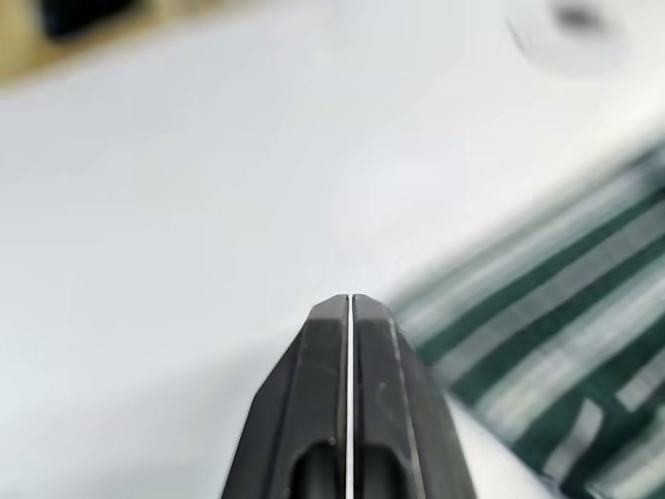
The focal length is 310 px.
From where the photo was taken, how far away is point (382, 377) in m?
0.062

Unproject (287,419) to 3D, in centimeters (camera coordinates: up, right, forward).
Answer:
(-2.7, -0.9, 5.7)

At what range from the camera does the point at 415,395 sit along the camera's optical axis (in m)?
0.060

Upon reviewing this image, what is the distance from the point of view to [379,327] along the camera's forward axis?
0.073 metres

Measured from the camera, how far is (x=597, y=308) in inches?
5.67

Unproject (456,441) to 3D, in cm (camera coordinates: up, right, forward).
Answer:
(-3.1, 2.1, 5.6)

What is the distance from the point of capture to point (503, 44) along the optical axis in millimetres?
215

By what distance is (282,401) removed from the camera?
0.059 m

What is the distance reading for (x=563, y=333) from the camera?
0.461 ft

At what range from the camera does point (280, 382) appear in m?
0.062

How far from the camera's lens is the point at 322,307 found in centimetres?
8.1
